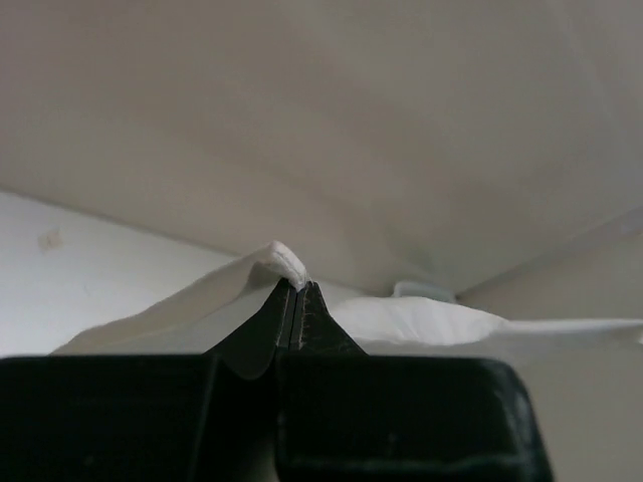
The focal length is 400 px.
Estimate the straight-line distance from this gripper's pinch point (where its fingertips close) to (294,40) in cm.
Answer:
30.8

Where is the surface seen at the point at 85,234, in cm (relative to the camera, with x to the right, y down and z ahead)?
(-30.4, -1.4, 52.2)

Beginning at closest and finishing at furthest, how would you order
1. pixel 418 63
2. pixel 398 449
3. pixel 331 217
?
pixel 398 449 < pixel 418 63 < pixel 331 217

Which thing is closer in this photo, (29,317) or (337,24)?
(337,24)

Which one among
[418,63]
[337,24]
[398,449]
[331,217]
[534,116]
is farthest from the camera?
[331,217]

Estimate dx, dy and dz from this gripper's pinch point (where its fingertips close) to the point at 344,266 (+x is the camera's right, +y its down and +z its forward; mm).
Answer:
(65, 26, 631)

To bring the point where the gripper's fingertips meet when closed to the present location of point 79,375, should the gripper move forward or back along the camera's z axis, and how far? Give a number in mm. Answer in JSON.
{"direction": "back", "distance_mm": 116}

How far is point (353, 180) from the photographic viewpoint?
0.560m

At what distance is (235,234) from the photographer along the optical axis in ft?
2.077

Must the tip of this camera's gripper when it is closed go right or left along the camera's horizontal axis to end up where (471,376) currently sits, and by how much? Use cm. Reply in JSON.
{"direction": "right", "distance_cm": 1.9}

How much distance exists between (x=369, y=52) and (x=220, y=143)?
0.198 metres

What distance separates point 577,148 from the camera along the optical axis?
56.1cm

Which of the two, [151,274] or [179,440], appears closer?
[179,440]

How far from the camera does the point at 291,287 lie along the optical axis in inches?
5.29

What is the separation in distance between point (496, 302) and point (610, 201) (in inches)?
13.50

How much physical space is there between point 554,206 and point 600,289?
9.57 inches

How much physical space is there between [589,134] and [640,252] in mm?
379

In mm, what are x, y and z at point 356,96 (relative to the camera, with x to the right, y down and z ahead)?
(47, -165, 438)

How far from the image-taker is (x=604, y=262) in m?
0.803

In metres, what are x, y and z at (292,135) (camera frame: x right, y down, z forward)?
(-0.025, -0.132, 0.474)

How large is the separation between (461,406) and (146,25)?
1.348 feet

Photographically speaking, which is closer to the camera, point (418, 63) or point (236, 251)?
point (418, 63)

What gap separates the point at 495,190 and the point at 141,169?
524 mm

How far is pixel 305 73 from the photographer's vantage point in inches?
15.97

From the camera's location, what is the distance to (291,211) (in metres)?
0.602

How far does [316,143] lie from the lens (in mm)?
490

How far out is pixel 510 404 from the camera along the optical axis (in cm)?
3.1
